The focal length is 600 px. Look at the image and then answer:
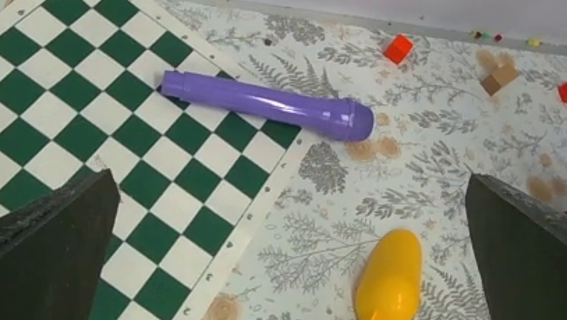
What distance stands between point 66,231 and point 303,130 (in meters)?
0.557

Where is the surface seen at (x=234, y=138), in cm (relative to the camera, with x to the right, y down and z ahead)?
(-5.1, -2.4, 63.4)

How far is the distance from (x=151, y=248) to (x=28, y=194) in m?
0.116

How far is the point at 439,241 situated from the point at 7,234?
622mm

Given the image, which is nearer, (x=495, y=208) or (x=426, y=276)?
(x=495, y=208)

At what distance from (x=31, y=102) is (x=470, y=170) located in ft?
1.673

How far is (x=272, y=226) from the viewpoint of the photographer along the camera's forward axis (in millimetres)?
607

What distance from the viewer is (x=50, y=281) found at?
11.4 cm

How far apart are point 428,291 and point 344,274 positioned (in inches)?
3.89

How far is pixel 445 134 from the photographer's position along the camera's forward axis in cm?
75.8

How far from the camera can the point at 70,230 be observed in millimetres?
122

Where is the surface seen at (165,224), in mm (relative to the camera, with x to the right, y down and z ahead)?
(-109, 59, 563)

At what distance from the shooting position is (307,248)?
0.610 metres

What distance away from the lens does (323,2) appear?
0.769m

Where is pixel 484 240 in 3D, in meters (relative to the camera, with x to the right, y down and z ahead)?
(0.046, 0.018, 0.138)

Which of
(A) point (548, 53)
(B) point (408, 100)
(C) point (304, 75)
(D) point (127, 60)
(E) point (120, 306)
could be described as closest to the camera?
(E) point (120, 306)

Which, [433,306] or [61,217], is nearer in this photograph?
[61,217]

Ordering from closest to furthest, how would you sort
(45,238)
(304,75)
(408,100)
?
1. (45,238)
2. (304,75)
3. (408,100)

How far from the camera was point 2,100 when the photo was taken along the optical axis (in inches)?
21.84

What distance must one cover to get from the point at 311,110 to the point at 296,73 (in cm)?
8.3

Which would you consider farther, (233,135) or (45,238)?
(233,135)

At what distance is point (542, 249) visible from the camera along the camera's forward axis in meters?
0.104

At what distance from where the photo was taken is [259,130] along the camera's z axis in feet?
2.129
